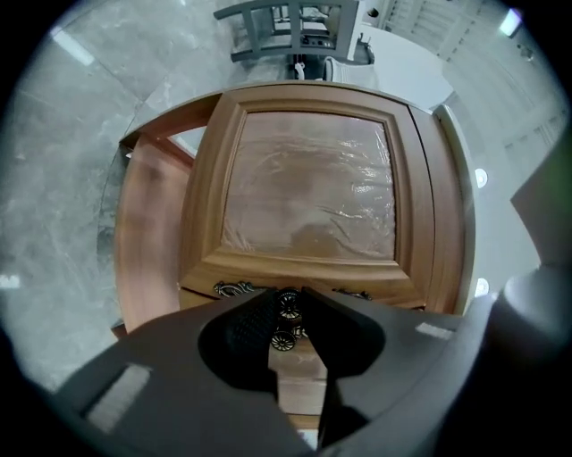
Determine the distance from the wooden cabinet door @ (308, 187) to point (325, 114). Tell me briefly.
About 99 millimeters apart.
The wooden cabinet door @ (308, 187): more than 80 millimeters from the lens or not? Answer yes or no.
yes
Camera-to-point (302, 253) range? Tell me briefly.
121 millimeters or so.
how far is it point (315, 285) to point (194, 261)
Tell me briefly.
The distance is about 123 millimeters.
